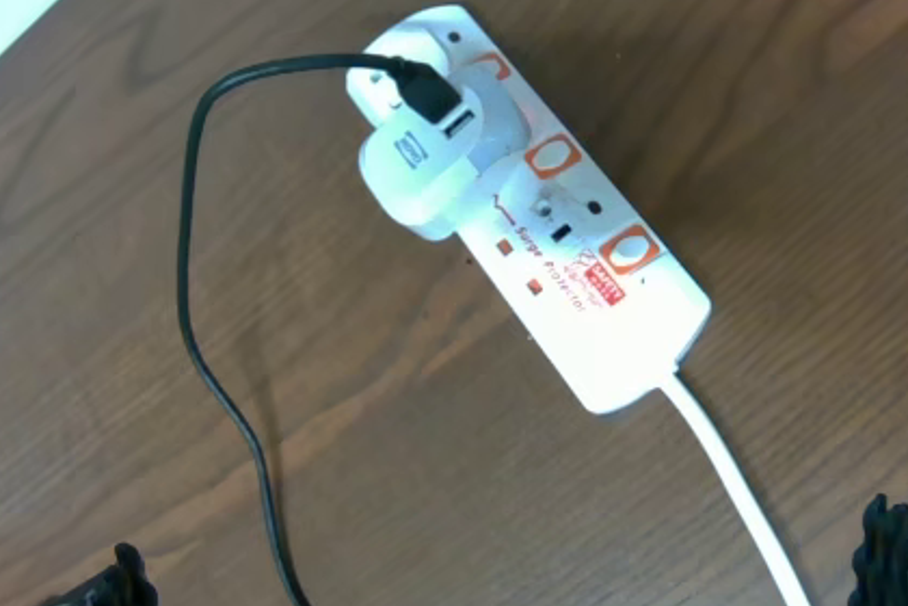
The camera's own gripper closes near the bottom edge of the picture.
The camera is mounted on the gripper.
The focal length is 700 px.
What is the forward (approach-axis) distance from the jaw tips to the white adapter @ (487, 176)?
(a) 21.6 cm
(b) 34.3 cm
a
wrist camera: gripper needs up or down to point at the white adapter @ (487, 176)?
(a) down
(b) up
b
